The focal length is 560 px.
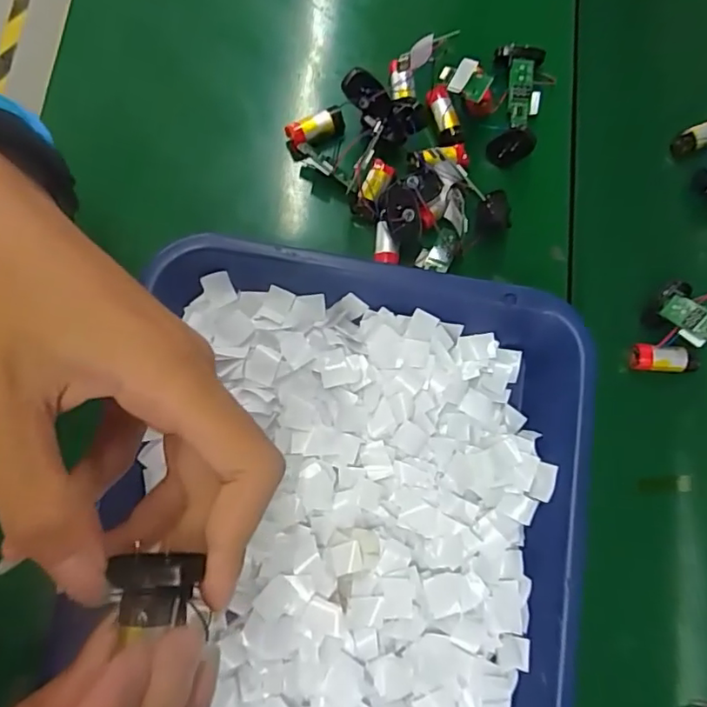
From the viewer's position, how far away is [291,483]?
30.3cm

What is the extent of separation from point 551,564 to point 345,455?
12.1 cm

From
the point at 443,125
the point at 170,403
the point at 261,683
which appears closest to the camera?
the point at 170,403

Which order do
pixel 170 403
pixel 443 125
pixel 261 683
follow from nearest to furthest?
1. pixel 170 403
2. pixel 261 683
3. pixel 443 125

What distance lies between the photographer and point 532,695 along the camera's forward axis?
0.926 feet

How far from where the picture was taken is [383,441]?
308 mm

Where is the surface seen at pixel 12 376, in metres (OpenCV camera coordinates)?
(-0.093, 0.006, 0.156)

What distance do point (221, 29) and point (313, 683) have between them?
0.399m

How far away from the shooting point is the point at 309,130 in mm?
341

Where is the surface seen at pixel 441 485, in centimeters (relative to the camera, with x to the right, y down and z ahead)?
(4.8, 7.2, 30.6)

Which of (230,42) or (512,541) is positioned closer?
(512,541)

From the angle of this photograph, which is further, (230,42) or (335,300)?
(230,42)

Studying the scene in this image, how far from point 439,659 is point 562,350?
0.180 m

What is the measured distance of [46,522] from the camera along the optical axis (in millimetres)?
150

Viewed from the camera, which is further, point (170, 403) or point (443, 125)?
point (443, 125)

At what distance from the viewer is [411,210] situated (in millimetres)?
317

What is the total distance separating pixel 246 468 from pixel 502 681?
0.217 metres

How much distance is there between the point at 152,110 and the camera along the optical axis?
370 millimetres

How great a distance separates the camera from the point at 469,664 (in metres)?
0.294

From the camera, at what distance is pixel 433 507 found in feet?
1.005

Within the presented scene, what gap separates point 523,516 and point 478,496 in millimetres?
26

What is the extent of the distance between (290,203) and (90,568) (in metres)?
0.249

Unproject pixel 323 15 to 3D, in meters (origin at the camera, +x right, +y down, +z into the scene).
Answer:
(-0.021, -0.229, 0.372)
